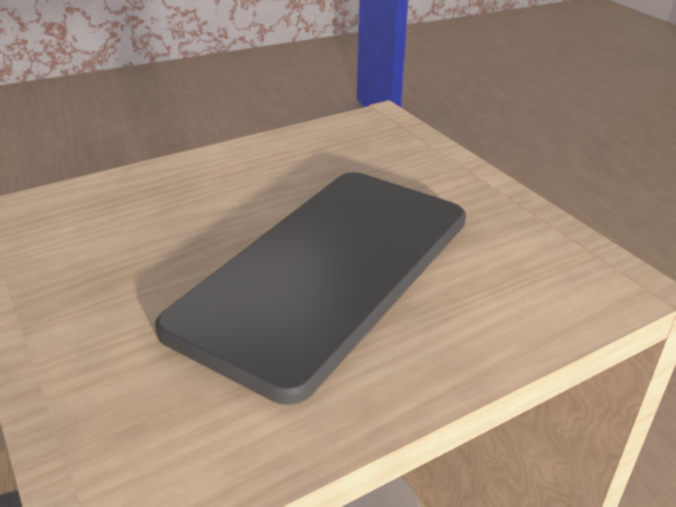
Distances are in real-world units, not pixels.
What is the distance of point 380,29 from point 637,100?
119.0 cm

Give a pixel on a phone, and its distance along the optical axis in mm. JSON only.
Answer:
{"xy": [311, 286], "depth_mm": 288}

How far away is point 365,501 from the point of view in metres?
0.446

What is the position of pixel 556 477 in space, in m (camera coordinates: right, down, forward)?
(0.124, 0.128, 0.398)

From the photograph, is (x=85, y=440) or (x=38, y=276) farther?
(x=38, y=276)

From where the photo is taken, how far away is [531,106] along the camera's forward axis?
9.466ft

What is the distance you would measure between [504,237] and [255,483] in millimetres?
174

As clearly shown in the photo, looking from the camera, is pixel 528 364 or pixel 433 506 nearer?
pixel 528 364

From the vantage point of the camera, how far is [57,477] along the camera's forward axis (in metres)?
0.221

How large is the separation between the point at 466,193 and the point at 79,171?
227.4 cm

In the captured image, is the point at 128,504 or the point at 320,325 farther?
the point at 320,325

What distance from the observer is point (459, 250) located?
324mm

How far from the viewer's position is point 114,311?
0.941 feet

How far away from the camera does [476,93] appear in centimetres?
299.3

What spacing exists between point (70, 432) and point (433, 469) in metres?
0.351

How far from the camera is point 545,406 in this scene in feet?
1.271

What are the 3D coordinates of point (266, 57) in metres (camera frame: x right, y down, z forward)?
(-0.339, -0.932, 3.317)

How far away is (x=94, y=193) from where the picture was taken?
362 mm
